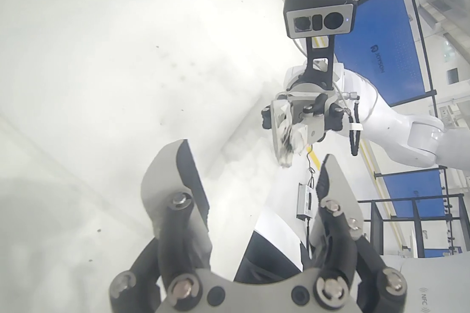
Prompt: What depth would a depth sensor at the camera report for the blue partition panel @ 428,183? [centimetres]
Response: 355.2

